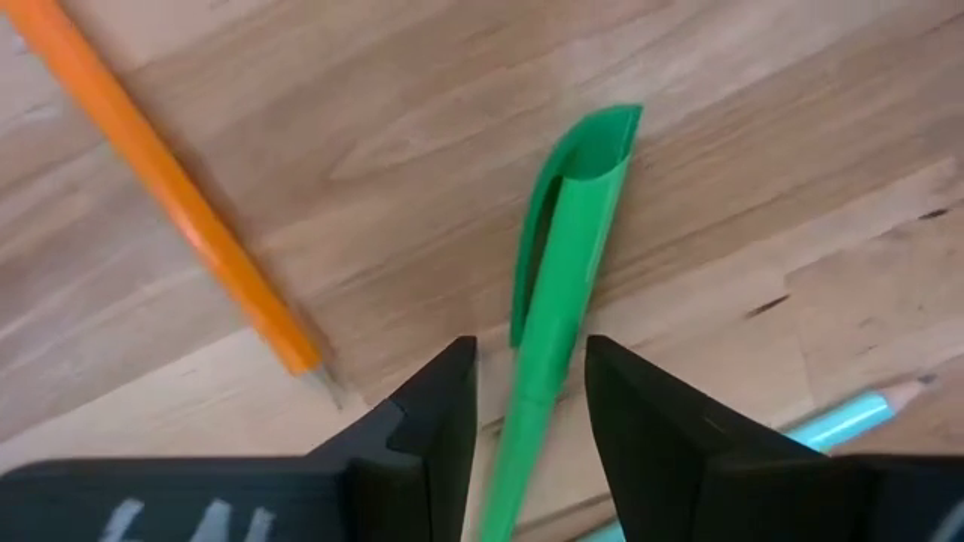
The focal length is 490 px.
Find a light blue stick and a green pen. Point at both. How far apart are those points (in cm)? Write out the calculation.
Light blue stick: at (865, 411), depth ≈ 12.5 cm
Green pen: at (583, 170), depth ≈ 9.2 cm
Offset across the image ≈ 9.7 cm
Depth offset = 12.5 − 9.2 = 3.3 cm
Distance = √(offset across the image² + depth offset²) = √(9.7² + 3.3²) = 10.2 cm
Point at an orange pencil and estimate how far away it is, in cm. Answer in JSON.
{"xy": [45, 27], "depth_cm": 8.2}
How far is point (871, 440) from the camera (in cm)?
13.5
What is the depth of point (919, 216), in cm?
11.0
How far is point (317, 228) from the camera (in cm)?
10.3
